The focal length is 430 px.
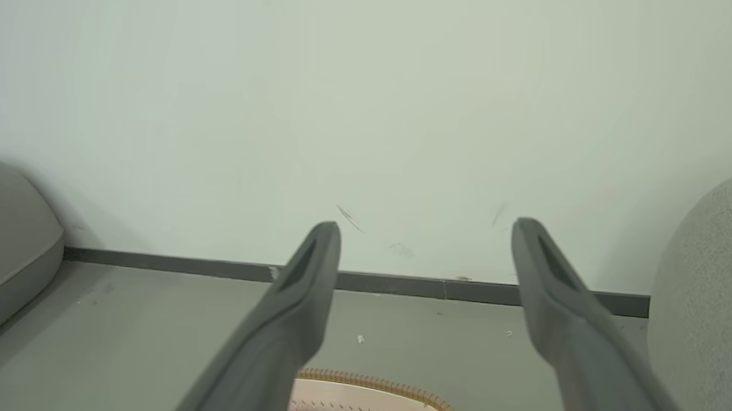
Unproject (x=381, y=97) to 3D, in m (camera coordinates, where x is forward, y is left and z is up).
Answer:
(0.596, -0.024, 0.147)

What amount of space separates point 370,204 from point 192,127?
331 mm

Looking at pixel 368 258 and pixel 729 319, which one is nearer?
pixel 729 319

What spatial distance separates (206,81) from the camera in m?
0.697

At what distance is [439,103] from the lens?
0.569 meters

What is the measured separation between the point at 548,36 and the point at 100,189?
3.037ft

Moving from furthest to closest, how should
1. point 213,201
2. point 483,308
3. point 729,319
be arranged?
point 213,201 → point 483,308 → point 729,319

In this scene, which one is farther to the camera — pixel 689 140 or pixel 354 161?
pixel 354 161

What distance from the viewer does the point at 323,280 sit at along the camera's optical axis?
0.311 feet

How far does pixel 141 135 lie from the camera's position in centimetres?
82.7

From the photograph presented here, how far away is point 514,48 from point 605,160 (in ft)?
0.589

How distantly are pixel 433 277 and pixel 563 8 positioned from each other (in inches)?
18.10

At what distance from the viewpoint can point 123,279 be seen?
1.052 meters

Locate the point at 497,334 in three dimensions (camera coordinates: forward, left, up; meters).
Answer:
(0.675, -0.211, -0.205)

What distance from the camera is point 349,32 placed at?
56.3cm

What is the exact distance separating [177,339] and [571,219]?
2.375ft

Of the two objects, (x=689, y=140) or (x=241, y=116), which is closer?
(x=689, y=140)

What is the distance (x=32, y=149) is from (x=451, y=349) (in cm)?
96.8

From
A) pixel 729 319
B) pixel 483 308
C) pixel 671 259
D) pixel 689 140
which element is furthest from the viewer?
pixel 483 308

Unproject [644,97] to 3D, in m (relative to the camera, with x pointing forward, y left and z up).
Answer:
(0.466, -0.313, 0.121)

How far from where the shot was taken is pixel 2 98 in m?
0.920

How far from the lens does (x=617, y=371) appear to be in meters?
0.064

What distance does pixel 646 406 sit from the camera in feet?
0.190
